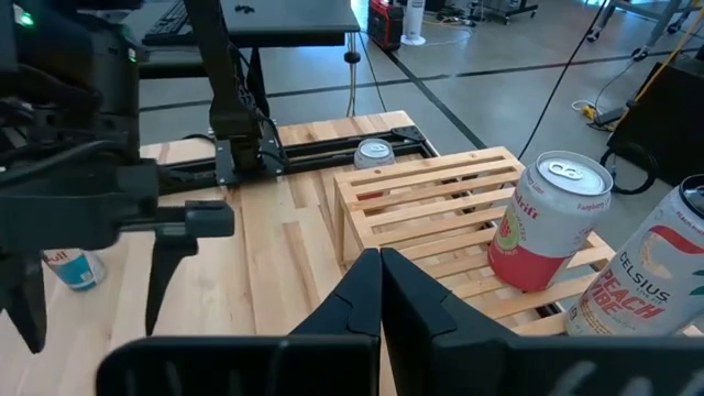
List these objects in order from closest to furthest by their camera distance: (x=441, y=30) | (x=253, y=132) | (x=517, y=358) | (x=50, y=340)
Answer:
(x=517, y=358) → (x=50, y=340) → (x=253, y=132) → (x=441, y=30)

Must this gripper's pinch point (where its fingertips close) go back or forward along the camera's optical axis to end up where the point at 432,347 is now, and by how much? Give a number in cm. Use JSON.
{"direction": "back", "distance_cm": 5.0}

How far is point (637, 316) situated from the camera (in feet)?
0.78

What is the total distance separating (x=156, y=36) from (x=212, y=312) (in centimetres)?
91.2

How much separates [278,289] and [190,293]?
0.422ft

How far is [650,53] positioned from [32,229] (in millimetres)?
5015

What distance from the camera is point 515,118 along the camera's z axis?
2.66 metres

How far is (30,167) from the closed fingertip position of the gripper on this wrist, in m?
0.19

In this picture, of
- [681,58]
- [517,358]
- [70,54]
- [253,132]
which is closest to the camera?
[517,358]

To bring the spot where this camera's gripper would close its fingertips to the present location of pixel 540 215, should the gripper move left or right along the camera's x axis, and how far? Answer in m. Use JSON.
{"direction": "right", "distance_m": 0.140}

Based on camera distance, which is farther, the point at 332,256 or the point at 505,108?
the point at 505,108

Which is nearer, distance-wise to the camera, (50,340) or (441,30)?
(50,340)

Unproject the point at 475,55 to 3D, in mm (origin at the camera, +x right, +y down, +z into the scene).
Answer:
(1299, -1474, 3582)

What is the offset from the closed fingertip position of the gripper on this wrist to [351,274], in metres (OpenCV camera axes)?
(-0.010, -0.001, -0.025)

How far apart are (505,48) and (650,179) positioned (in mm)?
2378

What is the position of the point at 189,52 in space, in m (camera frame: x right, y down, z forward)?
(-0.459, -0.429, 1.019)

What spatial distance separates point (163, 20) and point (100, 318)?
1.03 metres

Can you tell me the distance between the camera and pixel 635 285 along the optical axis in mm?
230

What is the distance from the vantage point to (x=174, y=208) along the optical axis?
0.826 ft

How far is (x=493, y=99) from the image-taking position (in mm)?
2875

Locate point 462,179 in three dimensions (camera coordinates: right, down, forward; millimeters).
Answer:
(152, -27, 470)

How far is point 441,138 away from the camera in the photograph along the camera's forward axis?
2.43 meters

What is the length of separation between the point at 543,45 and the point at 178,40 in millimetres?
4090

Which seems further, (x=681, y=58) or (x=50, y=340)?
(x=681, y=58)

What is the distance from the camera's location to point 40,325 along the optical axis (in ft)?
0.75

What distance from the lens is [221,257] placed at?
567mm

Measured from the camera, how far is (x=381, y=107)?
2715 millimetres
